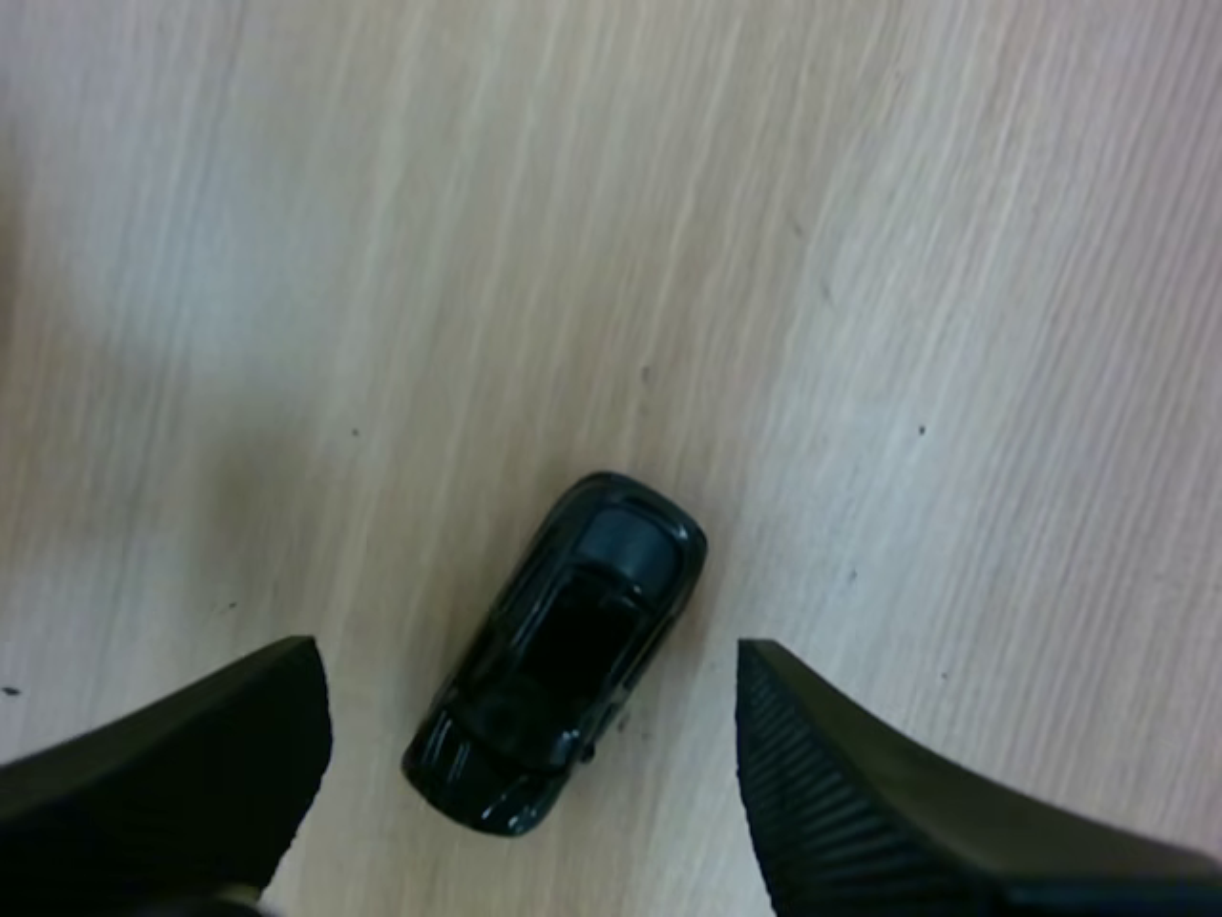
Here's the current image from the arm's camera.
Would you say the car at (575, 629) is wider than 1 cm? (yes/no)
yes
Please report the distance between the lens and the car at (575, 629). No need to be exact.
0.12 m
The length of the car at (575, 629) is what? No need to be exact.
0.07 m
